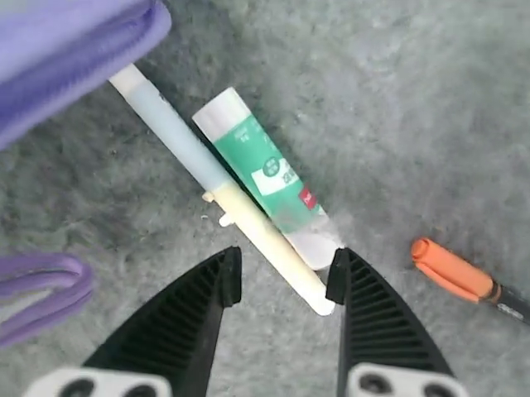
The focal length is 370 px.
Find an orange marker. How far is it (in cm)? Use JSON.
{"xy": [451, 269], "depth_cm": 17.3}
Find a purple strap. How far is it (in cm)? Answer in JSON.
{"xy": [63, 298], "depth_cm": 16.9}
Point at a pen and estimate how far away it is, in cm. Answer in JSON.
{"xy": [206, 177], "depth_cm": 15.6}
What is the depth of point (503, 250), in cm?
18.6
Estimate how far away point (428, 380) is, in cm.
7.4
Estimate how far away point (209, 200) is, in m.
0.158
